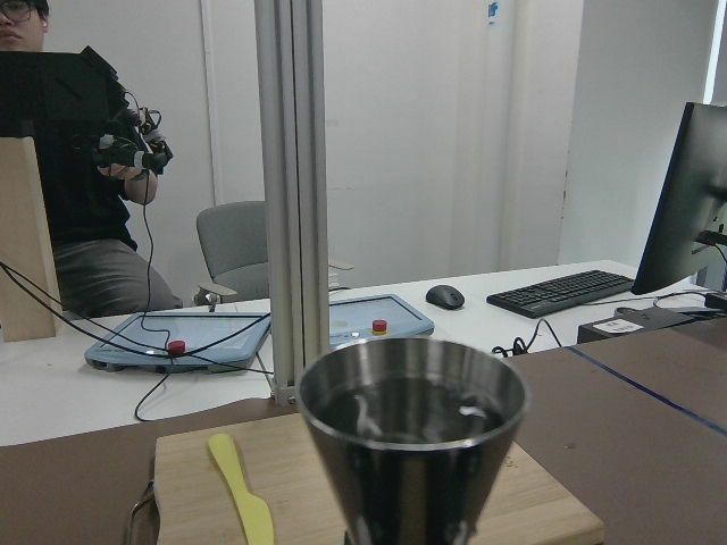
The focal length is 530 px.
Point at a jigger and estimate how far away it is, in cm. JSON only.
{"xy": [412, 419], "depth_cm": 13.3}
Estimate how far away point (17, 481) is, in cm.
47.5
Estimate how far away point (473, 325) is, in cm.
113.9
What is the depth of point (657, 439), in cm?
54.6
